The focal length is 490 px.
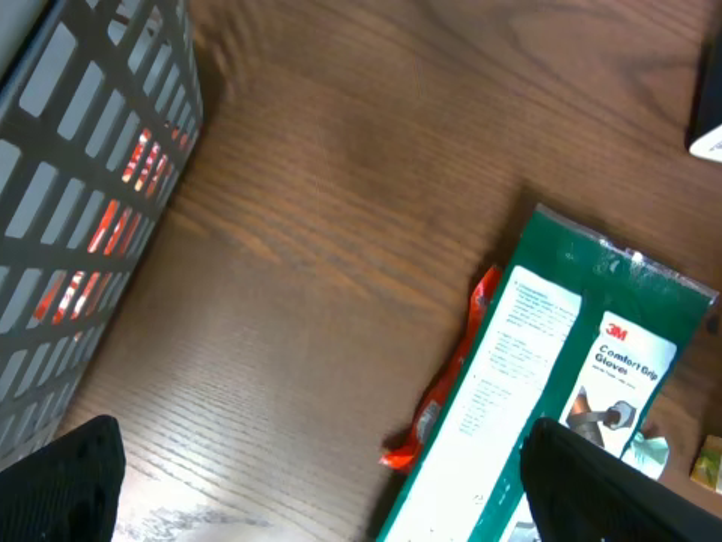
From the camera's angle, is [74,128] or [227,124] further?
[227,124]

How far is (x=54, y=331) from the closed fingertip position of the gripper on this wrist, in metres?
0.189

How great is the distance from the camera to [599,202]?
403 mm

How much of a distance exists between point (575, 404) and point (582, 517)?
0.938ft

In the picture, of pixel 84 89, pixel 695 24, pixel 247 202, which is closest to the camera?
pixel 84 89

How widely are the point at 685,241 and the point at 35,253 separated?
17.64 inches

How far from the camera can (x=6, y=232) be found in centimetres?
14.4

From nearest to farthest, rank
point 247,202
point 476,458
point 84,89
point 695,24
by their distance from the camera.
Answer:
point 84,89
point 476,458
point 247,202
point 695,24

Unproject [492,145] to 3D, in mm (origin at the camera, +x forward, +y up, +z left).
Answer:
(394, 99, -103)

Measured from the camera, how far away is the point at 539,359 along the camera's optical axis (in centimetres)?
33.7

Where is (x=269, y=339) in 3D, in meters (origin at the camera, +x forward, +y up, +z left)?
(0.362, -0.051, 0.069)

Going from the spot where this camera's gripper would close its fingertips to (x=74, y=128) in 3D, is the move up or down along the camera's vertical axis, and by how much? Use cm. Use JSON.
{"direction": "up", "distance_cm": 8.1}

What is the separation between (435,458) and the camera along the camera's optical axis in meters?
0.330

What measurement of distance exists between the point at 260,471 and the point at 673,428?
32.1 centimetres

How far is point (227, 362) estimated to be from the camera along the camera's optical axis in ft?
1.172

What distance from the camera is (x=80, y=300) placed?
237 mm

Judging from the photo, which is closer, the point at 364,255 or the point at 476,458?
the point at 476,458

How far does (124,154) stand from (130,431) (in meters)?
0.230

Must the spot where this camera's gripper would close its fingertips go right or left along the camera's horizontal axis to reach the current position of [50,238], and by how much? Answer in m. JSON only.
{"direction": "left", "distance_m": 0.107}

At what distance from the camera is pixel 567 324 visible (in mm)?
341

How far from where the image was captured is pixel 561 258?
13.65 inches

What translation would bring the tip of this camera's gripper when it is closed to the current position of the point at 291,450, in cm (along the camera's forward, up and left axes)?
(26.5, -10.0, 4.3)

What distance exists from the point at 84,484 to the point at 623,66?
0.468 m

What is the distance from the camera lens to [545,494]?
0.090 metres

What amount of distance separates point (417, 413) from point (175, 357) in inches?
7.33

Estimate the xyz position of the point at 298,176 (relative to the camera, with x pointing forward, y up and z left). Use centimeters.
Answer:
(37.2, 7.2, 4.8)

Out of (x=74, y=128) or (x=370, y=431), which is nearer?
(x=74, y=128)
